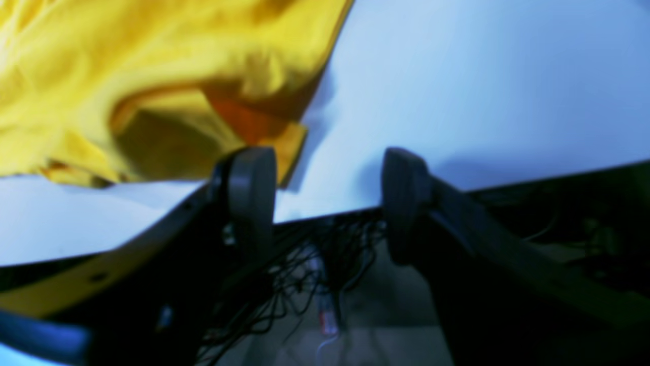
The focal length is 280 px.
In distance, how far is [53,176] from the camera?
21.6 centimetres

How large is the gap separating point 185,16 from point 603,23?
227 mm

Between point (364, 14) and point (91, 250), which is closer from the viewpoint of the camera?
point (364, 14)

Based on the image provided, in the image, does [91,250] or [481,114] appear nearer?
[481,114]

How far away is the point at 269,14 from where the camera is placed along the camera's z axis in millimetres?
166

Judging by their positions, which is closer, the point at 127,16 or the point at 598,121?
the point at 598,121

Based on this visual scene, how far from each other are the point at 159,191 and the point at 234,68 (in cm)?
11.5

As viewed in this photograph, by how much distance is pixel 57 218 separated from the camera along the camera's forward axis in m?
0.234

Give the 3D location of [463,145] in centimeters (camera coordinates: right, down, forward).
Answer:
(7.0, -1.9, 14.1)

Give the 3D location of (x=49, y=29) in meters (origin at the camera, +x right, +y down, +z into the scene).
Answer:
(-0.211, -0.117, 0.208)

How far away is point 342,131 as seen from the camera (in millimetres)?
159

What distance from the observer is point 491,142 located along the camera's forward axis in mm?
137

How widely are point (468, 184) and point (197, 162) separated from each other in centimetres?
15.4

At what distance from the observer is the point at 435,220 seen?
7.4 centimetres

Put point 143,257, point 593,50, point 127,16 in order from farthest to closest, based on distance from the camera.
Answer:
point 127,16
point 593,50
point 143,257

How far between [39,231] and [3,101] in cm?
11.5

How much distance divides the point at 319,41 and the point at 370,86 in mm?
38

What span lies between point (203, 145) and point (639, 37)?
217mm

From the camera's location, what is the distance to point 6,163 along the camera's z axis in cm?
23.7

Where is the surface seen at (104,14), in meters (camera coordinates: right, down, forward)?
(-0.158, -0.120, 0.196)

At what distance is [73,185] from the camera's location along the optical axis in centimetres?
22.5

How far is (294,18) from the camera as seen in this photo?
16.1 cm

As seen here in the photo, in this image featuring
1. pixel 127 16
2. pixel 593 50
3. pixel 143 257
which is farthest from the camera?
pixel 127 16
